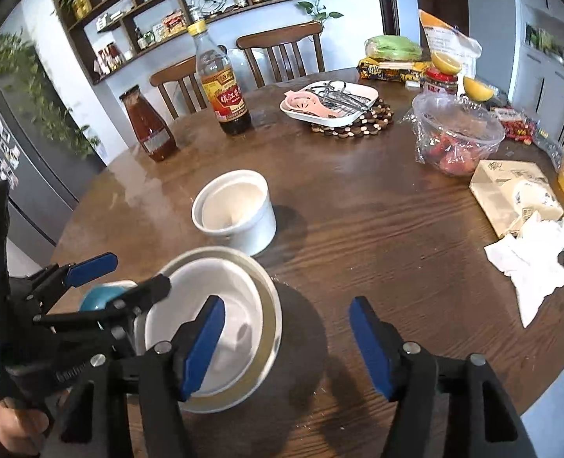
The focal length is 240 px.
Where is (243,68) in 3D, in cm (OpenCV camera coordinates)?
(-22.7, -93.1, 115.8)

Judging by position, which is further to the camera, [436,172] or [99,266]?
[436,172]

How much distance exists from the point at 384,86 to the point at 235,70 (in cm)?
103.6

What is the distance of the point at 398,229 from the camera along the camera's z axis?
0.785 ft

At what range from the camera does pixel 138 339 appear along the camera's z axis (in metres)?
0.158

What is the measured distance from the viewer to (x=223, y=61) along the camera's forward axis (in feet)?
1.104

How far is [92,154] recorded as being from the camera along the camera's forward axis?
3.705 ft

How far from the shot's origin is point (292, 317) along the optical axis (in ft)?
0.695

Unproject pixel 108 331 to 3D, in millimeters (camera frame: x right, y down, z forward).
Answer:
(-86, 49, 87)

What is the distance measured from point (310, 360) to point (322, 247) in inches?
4.57

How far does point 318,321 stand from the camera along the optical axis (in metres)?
0.203

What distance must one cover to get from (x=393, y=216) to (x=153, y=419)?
0.271 meters

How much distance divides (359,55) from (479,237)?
58.68 inches

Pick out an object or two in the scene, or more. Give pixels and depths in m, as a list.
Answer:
- wide white bowl [220,278]: 0.193 m
- slightly wider pale dish [271,311]: 0.161 m
- small white ramekin [233,214]: 0.285 m
- blue bowl [96,298]: 0.252 m
- dark vinegar bottle [223,88]: 0.367 m
- beaded trivet [369,122]: 0.348 m

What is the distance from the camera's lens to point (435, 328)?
0.168 metres

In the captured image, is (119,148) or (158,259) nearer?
(158,259)

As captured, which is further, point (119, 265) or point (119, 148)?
point (119, 148)

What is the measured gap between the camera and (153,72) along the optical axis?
1058mm
